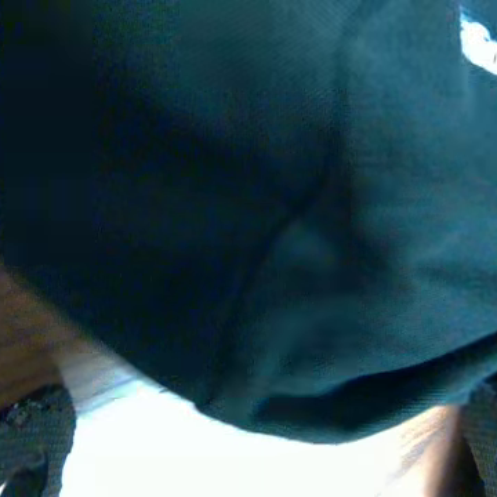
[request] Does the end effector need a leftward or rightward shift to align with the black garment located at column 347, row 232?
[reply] right
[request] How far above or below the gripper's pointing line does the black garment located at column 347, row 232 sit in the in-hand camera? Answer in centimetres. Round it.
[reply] up: 2 centimetres
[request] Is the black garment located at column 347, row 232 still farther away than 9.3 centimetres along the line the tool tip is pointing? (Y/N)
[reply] N
